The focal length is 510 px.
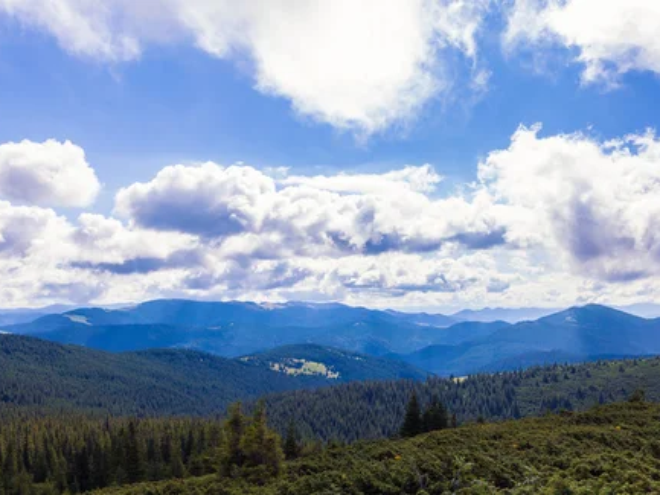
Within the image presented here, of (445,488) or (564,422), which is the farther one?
(564,422)

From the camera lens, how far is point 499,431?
62205 mm

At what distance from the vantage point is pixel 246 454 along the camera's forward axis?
64382 mm

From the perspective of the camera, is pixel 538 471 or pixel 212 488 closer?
pixel 538 471

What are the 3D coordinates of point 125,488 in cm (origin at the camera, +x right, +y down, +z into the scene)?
(-2585, 3054, 6478)

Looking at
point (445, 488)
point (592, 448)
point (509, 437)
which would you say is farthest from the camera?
point (509, 437)

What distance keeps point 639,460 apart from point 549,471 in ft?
26.0

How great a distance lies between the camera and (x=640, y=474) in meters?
32.4

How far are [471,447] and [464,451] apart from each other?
4.82 m

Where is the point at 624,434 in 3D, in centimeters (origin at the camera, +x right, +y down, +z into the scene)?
(3128, 1997, 5366)

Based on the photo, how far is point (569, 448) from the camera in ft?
153

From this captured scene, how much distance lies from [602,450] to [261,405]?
45.2 metres

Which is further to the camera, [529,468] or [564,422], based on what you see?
[564,422]

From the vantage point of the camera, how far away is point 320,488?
135ft

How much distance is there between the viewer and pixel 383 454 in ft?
170

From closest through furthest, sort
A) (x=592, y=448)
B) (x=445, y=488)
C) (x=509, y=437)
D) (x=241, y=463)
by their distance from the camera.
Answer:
(x=445, y=488) → (x=592, y=448) → (x=509, y=437) → (x=241, y=463)

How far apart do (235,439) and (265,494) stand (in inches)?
1123

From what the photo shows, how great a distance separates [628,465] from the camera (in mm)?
36818

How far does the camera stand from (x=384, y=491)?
37529 mm

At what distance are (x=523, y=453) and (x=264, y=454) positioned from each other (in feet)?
101

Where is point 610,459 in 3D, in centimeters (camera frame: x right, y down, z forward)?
(2186, 1654, 3935)

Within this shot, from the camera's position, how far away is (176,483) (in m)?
57.2

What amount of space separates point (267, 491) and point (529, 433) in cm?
3264
